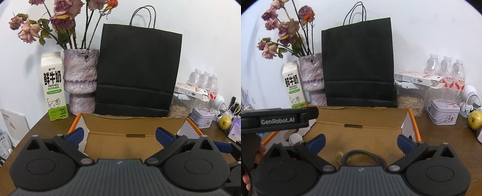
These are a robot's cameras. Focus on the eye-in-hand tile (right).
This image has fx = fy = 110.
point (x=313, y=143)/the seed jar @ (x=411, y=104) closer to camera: point (x=313, y=143)
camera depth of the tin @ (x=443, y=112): 11.3 in
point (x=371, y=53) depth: 11.9 in
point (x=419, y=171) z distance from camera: 1.9 in
